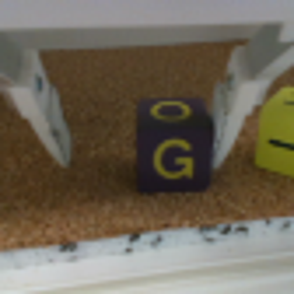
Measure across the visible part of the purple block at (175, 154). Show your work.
Real span ≈ 4.5 cm
Edge pixels: (175, 99), (175, 190)
Apparent span = 190 − 99 = 91 px
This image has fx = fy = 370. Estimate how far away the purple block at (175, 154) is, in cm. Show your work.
Distance = focal length × real span / apparent span = 370 × 4.5 / 91 = 18.3 cm
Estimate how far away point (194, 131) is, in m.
0.17
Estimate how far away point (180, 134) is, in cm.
16.9
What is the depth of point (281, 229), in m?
0.18
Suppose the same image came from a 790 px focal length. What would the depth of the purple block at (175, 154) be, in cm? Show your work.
Distance = focal length × real span / apparent span = 790 × 4.5 / 91 = 39.1 cm
